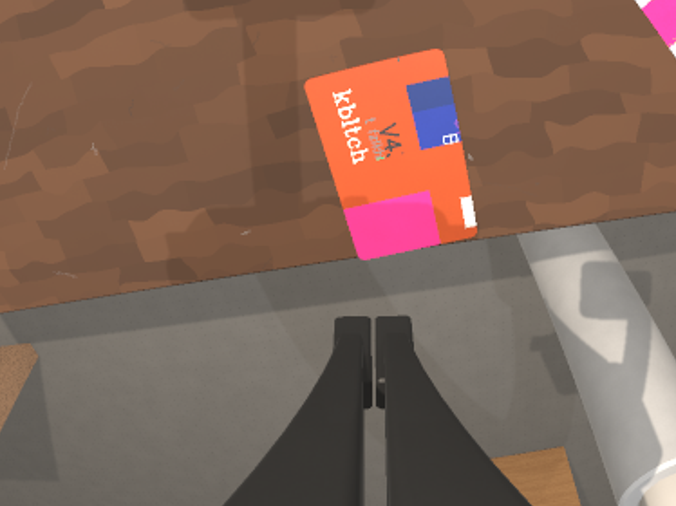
Check whether pixel (443, 123) lies right of the TCP.

Yes

How far do the arm's fingertips sit from the card?

10.2cm

What's the forward offset of pixel (443, 123) from the fingertips along the tool axis?

10.2cm

